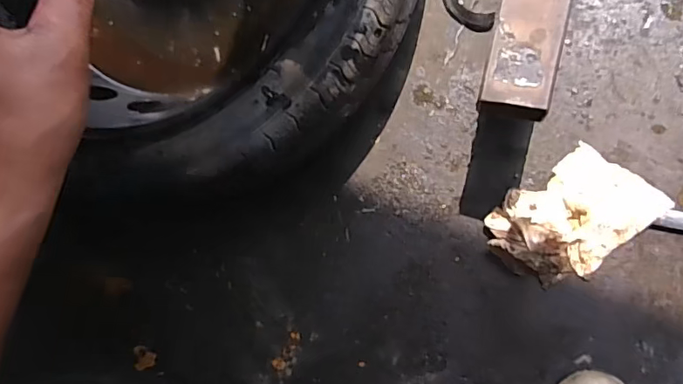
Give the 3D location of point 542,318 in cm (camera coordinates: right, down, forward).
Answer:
(23.0, 14.4, 55.8)

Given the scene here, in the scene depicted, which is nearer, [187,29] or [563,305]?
[563,305]

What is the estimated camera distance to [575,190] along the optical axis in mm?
533

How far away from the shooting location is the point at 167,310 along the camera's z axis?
69.0 centimetres

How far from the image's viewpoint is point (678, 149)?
522 mm

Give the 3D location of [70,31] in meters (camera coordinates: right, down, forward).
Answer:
(-0.132, -0.079, 0.268)

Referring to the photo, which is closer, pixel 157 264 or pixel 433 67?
pixel 433 67

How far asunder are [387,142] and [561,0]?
249mm

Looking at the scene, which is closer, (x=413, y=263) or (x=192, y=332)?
(x=413, y=263)

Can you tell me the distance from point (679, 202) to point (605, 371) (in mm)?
201

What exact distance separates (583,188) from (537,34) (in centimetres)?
19.7

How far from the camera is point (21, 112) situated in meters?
0.253

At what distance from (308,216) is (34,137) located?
0.390 metres

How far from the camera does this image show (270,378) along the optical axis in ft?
2.134

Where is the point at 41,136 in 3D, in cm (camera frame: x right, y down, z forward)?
(-14.2, -2.6, 26.1)

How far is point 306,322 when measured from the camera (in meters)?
0.635

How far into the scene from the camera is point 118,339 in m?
0.697

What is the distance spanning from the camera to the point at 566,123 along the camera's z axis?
548 millimetres

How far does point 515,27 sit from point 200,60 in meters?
0.403

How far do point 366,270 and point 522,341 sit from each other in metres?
0.198

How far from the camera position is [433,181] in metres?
0.589
